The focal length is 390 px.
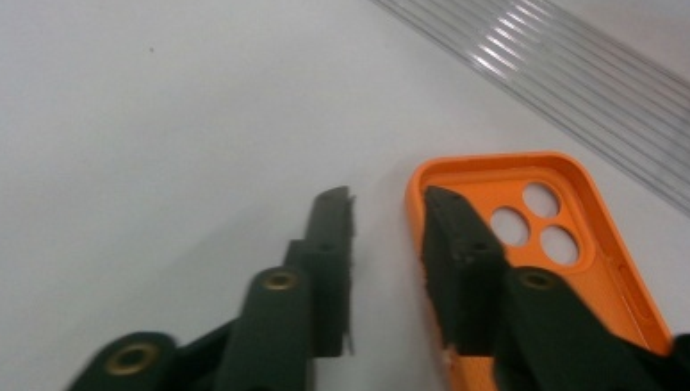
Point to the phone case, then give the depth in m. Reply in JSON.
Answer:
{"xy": [550, 241], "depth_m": 0.151}

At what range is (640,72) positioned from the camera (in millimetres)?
217

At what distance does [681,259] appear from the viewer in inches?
6.14

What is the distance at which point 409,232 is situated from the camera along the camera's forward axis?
0.474 ft

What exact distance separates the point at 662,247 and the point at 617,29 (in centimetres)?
15.4

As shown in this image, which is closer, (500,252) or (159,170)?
(500,252)

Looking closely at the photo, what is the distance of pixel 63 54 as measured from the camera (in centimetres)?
16.4

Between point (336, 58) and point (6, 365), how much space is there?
16.4cm

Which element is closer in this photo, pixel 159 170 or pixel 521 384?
pixel 521 384

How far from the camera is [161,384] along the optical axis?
0.181 feet

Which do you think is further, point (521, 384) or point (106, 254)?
point (106, 254)

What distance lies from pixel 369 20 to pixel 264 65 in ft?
0.217

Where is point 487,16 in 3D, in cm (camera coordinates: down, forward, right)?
(-10.4, 22.3, 8.3)

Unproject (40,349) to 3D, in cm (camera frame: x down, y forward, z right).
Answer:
(4.3, 10.9, -8.6)

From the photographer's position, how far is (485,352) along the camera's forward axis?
0.079 metres

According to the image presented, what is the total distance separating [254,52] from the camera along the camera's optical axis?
18.1 centimetres

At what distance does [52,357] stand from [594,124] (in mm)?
235

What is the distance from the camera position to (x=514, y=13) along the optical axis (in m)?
0.229
